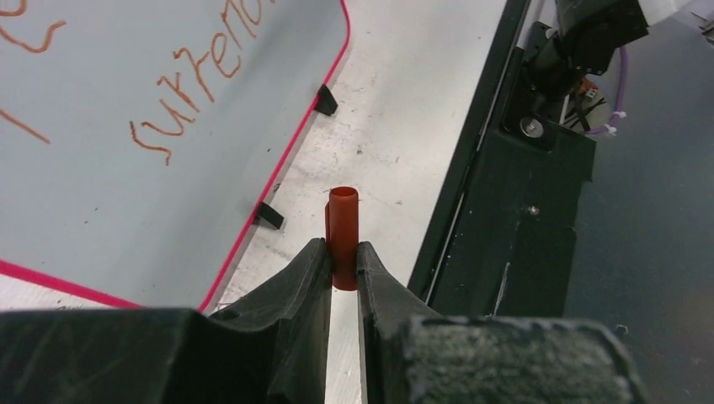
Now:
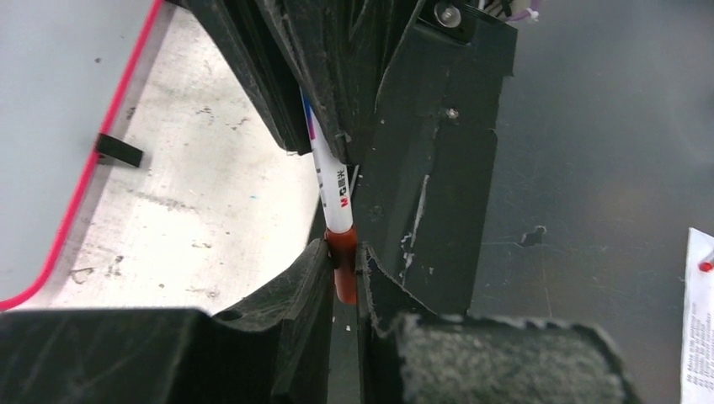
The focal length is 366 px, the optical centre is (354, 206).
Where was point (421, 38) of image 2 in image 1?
[506, 144]
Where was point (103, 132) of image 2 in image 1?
[262, 200]
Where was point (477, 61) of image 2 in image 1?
[558, 167]
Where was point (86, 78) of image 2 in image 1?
[259, 162]
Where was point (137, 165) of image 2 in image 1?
[278, 227]
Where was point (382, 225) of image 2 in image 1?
[465, 303]
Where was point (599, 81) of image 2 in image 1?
[681, 191]
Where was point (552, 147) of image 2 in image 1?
[633, 250]
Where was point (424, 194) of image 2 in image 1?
[505, 280]
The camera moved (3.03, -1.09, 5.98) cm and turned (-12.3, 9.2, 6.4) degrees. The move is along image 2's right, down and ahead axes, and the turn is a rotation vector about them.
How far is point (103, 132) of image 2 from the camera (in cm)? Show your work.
In image 1: (262, 200)
Lens distortion: small
With the camera's turn undone = (262, 200) rotated by (12.3, -9.2, -6.4) degrees = (188, 132)
Parallax in x = 188 - 103 = 85 px
Pixels from centre = 188 - 354 = -166 px
Depth = (focal length × move right - pixels from centre × move ahead) / parallax = (366 × 3.03 - (-166) × 5.98) / 85 = (1108.98 - (-992.68)) / 85 = 2101.66 / 85 = 24.7 cm
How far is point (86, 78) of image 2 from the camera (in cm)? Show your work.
In image 1: (259, 162)
Lens distortion: small
With the camera's turn undone = (259, 162) rotated by (12.3, -9.2, -6.4) degrees = (177, 89)
Parallax in x = 177 - 86 = 91 px
Pixels from centre = 177 - 354 = -177 px
Depth = (focal length × move right - pixels from centre × move ahead) / parallax = (366 × 3.03 - (-177) × 5.98) / 91 = (1108.98 - (-1058.46)) / 91 = 2167.44 / 91 = 23.8 cm
